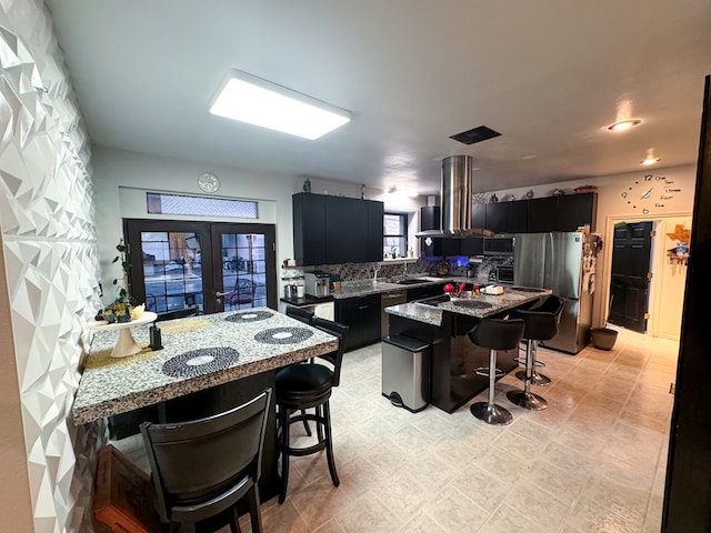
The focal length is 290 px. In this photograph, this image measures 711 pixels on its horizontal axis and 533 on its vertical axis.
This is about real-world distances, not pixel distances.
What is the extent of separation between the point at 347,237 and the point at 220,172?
6.64 feet

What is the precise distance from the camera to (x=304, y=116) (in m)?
2.08

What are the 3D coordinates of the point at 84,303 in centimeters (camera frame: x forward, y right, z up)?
(161, -153, -21)

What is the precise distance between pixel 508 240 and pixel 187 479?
554 centimetres

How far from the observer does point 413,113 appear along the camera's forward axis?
7.18ft

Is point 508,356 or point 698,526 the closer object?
point 698,526

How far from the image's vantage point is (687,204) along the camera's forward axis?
3900 millimetres

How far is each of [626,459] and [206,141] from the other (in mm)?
4433

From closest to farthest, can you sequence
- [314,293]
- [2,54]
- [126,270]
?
[2,54]
[126,270]
[314,293]

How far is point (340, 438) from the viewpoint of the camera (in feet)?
7.86

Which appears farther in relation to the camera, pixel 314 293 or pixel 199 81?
pixel 314 293

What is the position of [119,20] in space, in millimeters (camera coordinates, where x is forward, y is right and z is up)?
(1268, -1049, 1093)

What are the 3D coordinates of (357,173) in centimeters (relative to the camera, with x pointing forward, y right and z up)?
(423, 2, 137)

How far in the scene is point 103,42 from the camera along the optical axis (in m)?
1.41

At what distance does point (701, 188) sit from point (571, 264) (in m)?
3.42

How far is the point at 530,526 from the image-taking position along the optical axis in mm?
1636

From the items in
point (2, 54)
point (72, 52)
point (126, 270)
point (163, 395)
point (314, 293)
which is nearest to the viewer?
point (2, 54)

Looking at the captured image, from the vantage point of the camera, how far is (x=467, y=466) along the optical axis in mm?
2072

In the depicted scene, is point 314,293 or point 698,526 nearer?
point 698,526

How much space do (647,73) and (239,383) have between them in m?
2.98

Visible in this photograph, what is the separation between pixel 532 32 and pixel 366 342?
13.1 ft

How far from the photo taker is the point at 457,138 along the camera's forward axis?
8.97 ft

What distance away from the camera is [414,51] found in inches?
57.9
